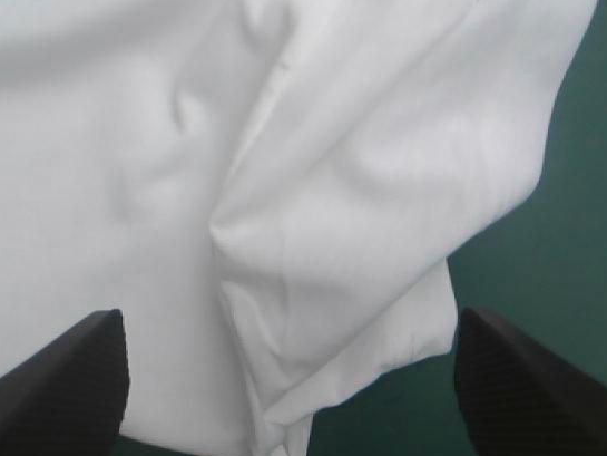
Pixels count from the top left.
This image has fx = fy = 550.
If I drew a straight line from point <564, 193> to point <363, 443>, how long would it be in cm? Round it. Say it as you would aloud. eleven centimetres
Please compute the straight-line distance between point <117, 109> and point <358, 389>. (Unit: cm) Round it. Say it as you would aloud. thirteen centimetres
what depth is point <401, 48> at
(Unit: cm) Round it. Say it as you would aloud. sixteen centimetres
Looking at this photo, what's the depth of point <260, 51> in cm? Round it. Say it as you would aloud. seventeen centimetres
distance camera point <358, 389>
(Unit: cm) Round it. Say it as you would aloud. nineteen centimetres
Is point <564, 193> less than 8.4 centimetres from the camera? Return a boolean. false
What depth does the camera see point <117, 109> at in cm? Round it. Say it as you would aloud. nineteen centimetres
